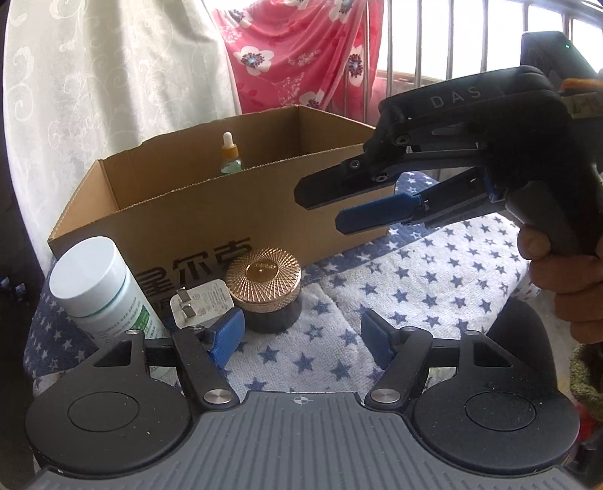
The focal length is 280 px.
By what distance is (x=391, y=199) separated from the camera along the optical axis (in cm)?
17.2

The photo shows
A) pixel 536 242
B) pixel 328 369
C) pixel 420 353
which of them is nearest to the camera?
pixel 420 353

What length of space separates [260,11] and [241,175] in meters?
1.708

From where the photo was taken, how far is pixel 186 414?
2.07 inches

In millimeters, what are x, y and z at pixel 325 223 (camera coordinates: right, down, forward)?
(20, -23, 252)

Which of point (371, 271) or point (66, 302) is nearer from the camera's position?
point (66, 302)

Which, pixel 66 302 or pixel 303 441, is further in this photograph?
pixel 66 302

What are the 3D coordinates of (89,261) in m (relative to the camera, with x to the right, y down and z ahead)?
(-0.121, 0.008, 0.127)

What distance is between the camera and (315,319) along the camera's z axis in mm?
220

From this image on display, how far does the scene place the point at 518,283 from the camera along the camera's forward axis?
0.237 m

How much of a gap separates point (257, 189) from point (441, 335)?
0.590ft

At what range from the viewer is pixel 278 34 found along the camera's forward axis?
122.6 cm

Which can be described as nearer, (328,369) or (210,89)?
(328,369)

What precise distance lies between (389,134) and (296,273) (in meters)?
0.129

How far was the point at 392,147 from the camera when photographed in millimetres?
104

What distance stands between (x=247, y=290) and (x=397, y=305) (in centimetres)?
12.4

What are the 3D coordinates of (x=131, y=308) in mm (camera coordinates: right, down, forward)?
(-102, 36, 143)

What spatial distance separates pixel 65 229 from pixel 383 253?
0.980ft

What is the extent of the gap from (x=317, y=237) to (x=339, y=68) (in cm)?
121.2

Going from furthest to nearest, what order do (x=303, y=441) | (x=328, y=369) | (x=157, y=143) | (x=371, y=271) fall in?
(x=157, y=143), (x=371, y=271), (x=328, y=369), (x=303, y=441)

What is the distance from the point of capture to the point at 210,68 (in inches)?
37.54

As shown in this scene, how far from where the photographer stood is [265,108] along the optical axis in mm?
1368

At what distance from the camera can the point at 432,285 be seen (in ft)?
0.778
